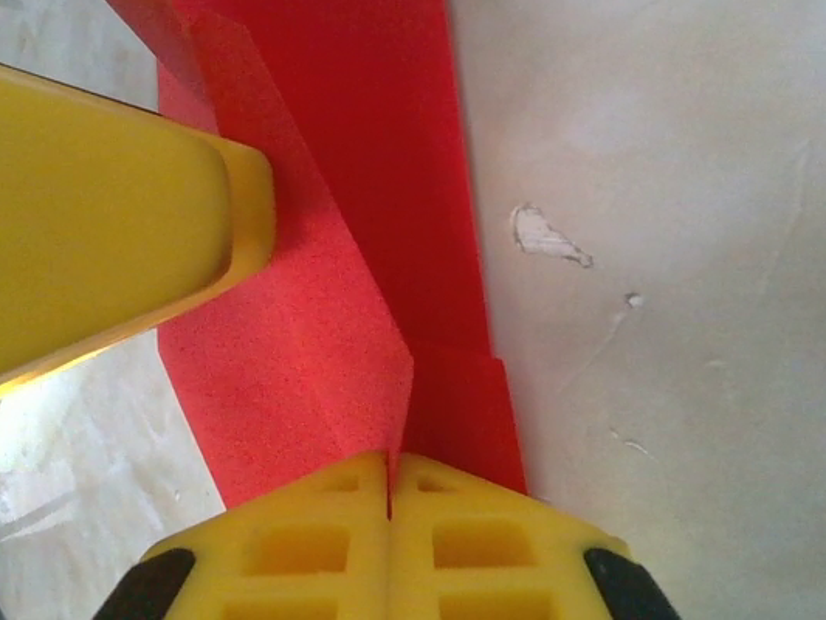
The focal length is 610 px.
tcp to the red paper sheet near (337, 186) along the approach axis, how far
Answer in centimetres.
Approximately 3 cm.
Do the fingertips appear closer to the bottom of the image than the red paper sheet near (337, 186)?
Yes.
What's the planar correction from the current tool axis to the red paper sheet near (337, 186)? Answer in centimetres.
Left: 1 cm and up: 4 cm.
